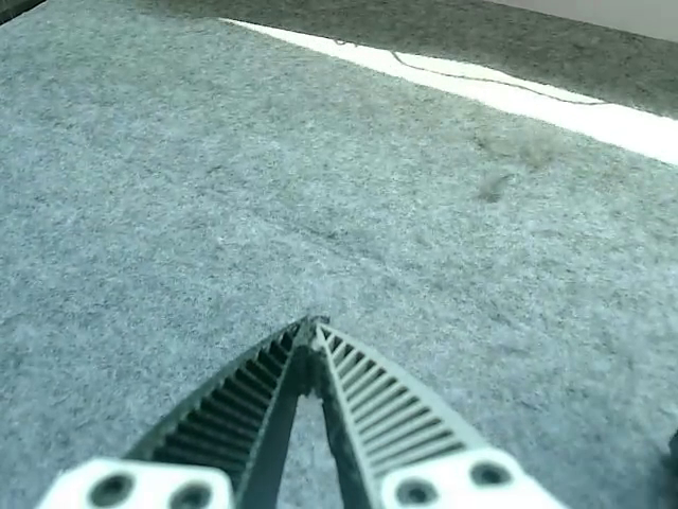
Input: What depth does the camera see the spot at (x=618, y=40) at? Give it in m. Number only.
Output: 0.374
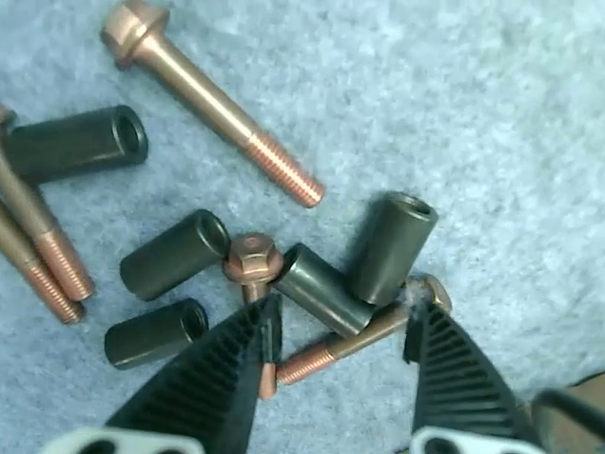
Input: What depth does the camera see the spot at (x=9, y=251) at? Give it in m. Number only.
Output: 0.150
